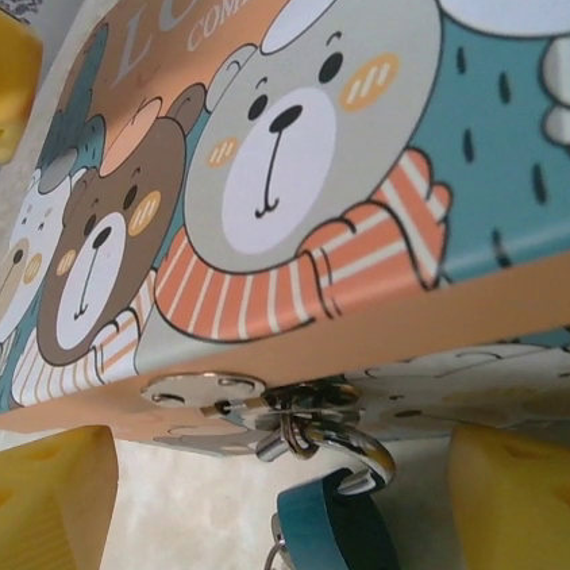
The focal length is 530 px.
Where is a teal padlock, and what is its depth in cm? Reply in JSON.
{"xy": [326, 530], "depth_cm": 9.8}
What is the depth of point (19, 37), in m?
0.10
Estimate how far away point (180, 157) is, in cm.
8.7
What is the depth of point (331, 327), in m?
0.05
